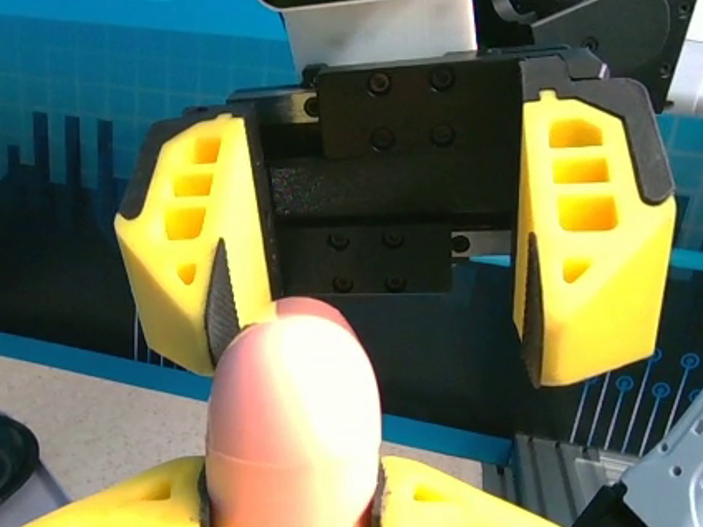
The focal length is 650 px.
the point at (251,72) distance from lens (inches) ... 26.9
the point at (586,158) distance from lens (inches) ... 5.3
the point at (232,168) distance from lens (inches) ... 5.7
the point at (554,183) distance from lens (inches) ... 5.4
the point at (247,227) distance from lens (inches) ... 5.8
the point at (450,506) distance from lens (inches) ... 3.0
